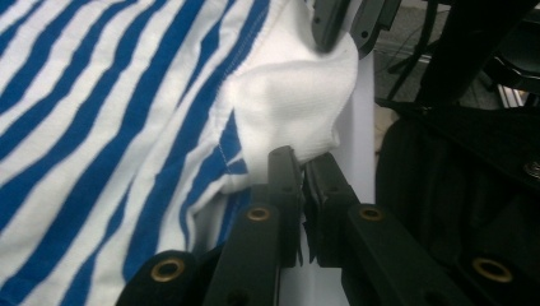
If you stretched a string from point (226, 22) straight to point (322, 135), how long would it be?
Approx. 4.1 inches.
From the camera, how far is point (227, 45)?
Approx. 6.0 inches.
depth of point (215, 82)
Approx. 5.4 inches.
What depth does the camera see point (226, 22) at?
Approx. 6.5 inches.
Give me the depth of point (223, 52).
Approx. 5.8 inches.
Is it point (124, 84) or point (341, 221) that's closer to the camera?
Point (341, 221).
